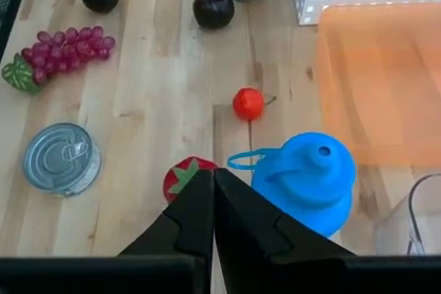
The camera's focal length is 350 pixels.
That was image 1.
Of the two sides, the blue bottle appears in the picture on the right.
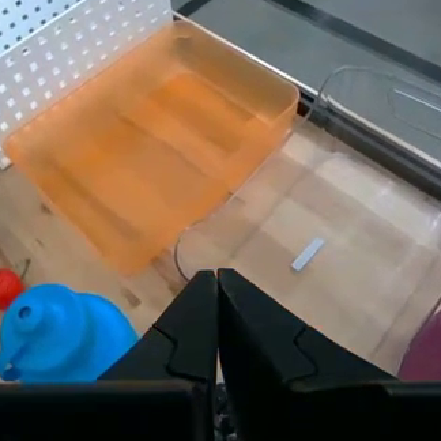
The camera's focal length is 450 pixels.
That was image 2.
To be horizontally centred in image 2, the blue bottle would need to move right.
